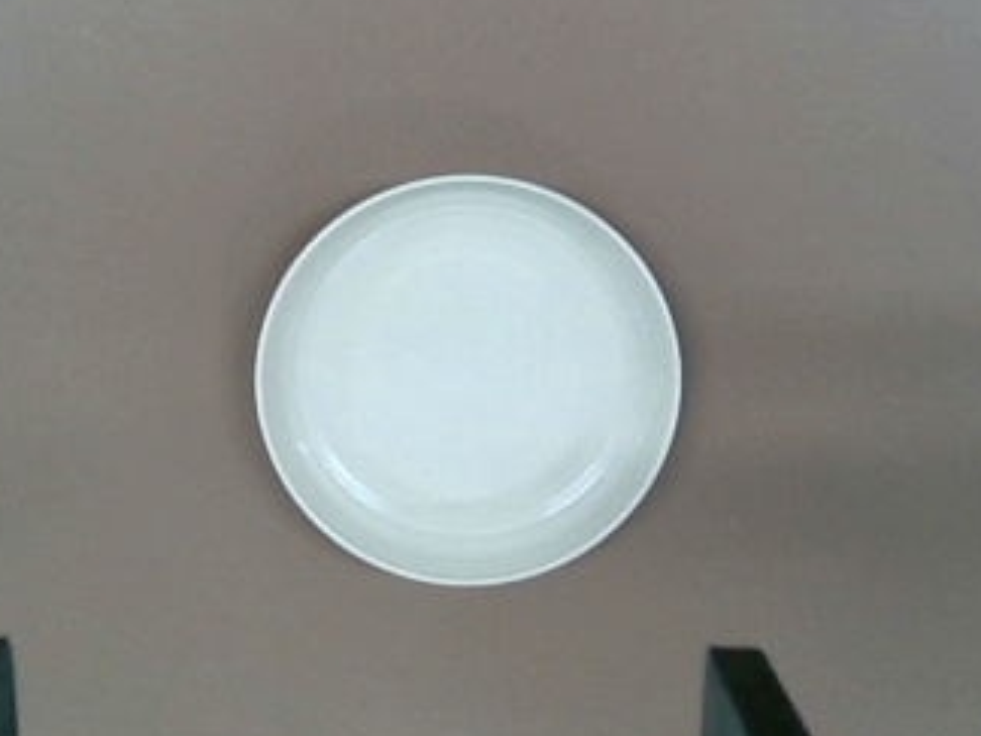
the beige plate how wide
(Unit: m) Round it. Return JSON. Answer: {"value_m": 0.20}
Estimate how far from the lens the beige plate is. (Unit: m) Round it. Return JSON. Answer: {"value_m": 0.57}
